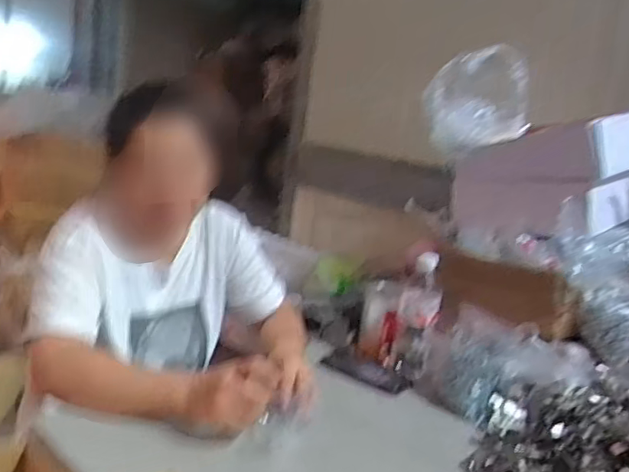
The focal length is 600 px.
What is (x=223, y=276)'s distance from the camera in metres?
1.136

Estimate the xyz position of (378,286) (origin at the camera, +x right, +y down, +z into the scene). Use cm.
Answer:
(12.4, 9.7, 115.3)

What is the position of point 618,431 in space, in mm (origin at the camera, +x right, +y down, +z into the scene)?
(351, 225, 687)

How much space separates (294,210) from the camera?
6.021 ft

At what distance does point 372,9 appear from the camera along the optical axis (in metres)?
1.509

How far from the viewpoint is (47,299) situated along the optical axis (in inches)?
34.85

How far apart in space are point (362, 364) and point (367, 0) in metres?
0.925

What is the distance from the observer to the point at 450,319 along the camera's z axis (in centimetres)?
106.1

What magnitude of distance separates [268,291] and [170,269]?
202 millimetres

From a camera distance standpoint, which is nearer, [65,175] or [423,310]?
[423,310]

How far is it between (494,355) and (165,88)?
2.293 ft

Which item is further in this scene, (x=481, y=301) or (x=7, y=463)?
(x=481, y=301)

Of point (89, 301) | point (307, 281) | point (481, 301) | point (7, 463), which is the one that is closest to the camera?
point (7, 463)

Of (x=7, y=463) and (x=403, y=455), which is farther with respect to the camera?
(x=403, y=455)

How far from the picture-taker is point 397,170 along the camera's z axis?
4.607ft

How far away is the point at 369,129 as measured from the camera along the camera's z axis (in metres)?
1.541

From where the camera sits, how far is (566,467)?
735 mm

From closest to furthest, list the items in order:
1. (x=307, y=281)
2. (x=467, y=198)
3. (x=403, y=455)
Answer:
1. (x=403, y=455)
2. (x=467, y=198)
3. (x=307, y=281)

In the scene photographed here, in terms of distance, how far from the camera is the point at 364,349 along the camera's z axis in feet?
3.801

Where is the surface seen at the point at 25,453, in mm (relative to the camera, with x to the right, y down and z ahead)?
(-349, 263, 720)

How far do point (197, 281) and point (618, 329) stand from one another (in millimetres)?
731

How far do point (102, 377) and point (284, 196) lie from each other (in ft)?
3.614

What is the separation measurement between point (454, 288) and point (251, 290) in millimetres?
387
